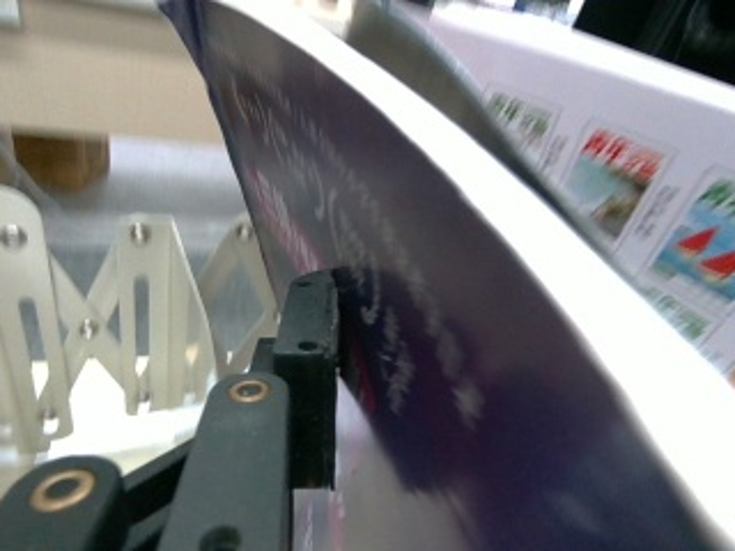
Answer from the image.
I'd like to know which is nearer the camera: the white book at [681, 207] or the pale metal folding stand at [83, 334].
The white book
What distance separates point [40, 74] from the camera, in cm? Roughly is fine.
~118cm
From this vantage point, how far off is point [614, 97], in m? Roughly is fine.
~0.15m
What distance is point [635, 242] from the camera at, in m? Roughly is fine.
~0.16m
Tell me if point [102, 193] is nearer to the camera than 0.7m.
No
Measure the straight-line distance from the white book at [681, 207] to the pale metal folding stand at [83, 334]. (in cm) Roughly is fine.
~25cm
